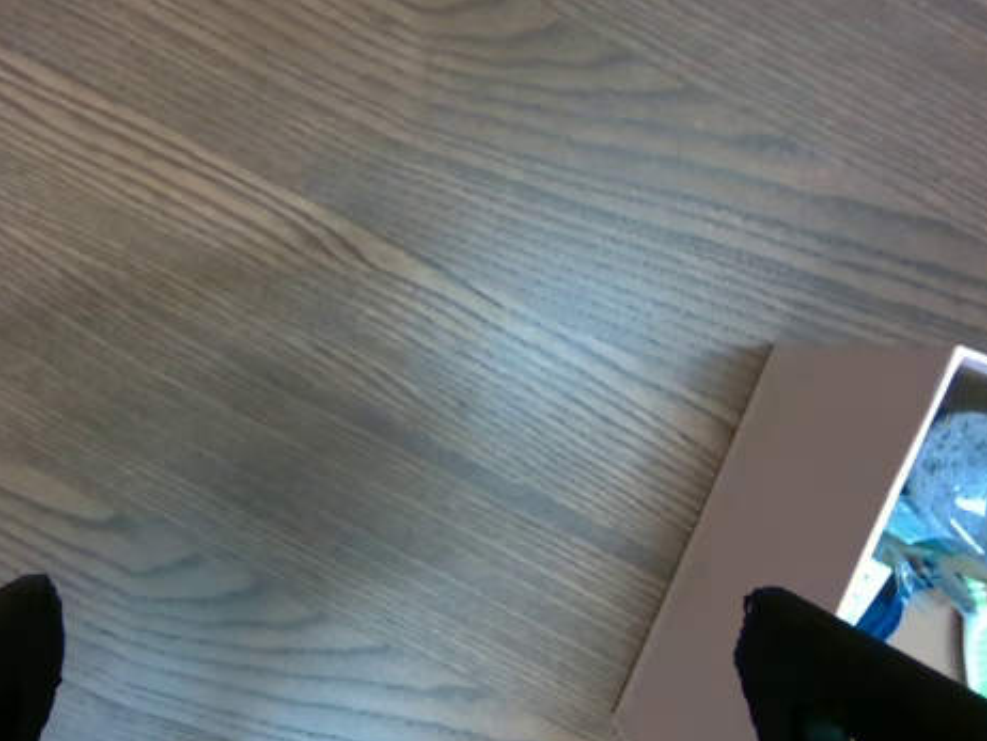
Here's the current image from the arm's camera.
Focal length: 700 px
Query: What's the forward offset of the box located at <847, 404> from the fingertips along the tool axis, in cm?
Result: 14.1 centimeters
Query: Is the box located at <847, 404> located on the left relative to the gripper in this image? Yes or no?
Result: no
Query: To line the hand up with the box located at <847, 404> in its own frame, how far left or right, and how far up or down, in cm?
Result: 15.4 centimeters to the right, then 4.6 centimeters down
